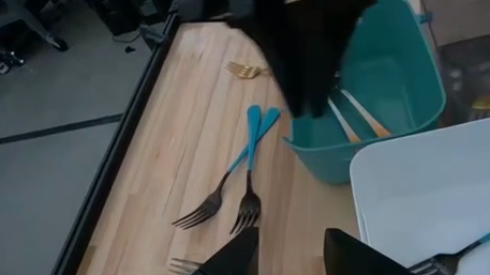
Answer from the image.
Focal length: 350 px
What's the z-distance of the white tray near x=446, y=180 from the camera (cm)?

31.0 centimeters

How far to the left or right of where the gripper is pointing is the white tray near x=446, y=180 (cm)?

right by 15.1 centimeters

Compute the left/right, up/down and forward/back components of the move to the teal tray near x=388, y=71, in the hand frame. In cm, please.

right by 14.1 centimeters, up by 4.5 centimeters, forward by 35.6 centimeters

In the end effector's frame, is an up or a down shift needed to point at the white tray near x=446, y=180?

down

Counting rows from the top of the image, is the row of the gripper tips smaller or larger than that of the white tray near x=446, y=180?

larger

